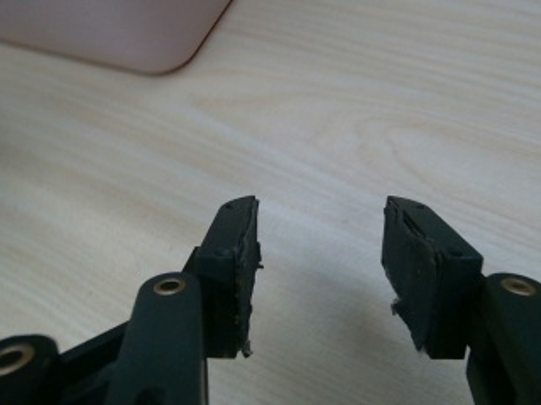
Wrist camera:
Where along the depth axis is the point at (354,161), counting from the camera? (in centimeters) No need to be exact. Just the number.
15
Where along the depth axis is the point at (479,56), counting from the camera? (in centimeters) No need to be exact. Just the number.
17
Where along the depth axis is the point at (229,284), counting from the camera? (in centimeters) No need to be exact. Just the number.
7
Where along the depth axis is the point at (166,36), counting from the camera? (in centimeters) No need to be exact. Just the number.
17
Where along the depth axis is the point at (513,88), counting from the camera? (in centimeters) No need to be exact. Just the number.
16
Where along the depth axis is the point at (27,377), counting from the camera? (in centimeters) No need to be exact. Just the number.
5
